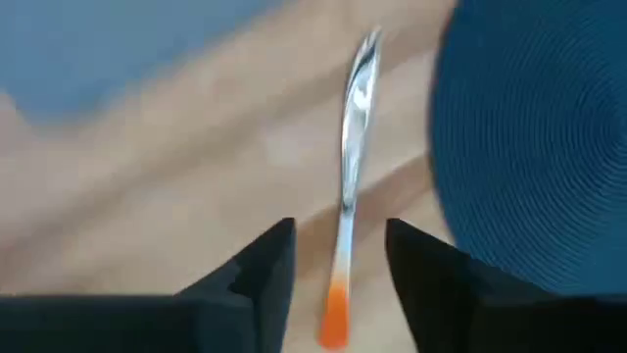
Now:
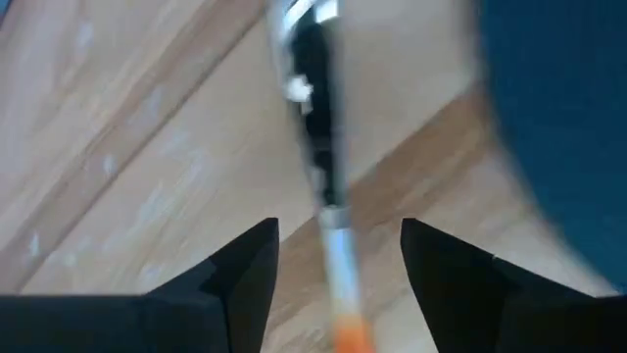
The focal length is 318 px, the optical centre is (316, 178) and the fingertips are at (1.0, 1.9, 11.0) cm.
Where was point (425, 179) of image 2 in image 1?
[398, 198]
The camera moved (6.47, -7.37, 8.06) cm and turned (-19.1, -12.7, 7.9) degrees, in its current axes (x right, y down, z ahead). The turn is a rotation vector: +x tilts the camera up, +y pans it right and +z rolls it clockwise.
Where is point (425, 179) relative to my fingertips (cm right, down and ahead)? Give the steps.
Same point in image 1: (398, 198)
Lens distortion: small
With the camera's turn undone = (398, 198) rotated by (19.1, 12.7, -7.9) degrees = (480, 68)
Shift in y = 68 - 179 = -111 px
Pixels from centre = 68 - 178 = -110 px
Depth = (focal length * move down - pixels from centre * move ahead) / shift = (318 * (-7.37) - (-110) * 8.06) / (-111) = (-2343.66 - (-886.6)) / (-111) = -1457.06 / (-111) = 13.1 cm
Right of the camera = (x - centre x) * depth / focal length = (425 - 316) * 13.1 / 318 = 4.5 cm
Down from the camera = (y - centre y) * depth / focal length = (179 - 178) * 13.1 / 318 = 0.0 cm
From the fingertips = (right, down, depth) - fingertips = (4.5, 0.0, 13.1) - (1.0, 1.9, 11.0) = (3.5, -1.9, 2.1) cm
Between the fingers? no
